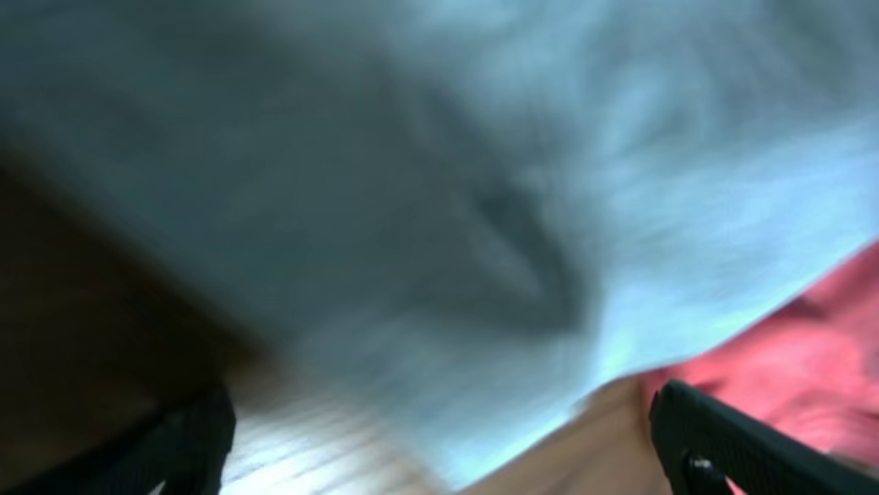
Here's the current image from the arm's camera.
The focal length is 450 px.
How far is the cloth @ x=496, y=194 from the end effector fingertips? Answer: I'd put it at 54 mm.
From the fingertips, how far forward (along the gripper axis) is the red garment @ x=791, y=371? Answer: 94 mm.
Which side of the fingers is the red garment @ x=791, y=371 on, and how far over? Answer: For the red garment @ x=791, y=371: 167 mm to the right.
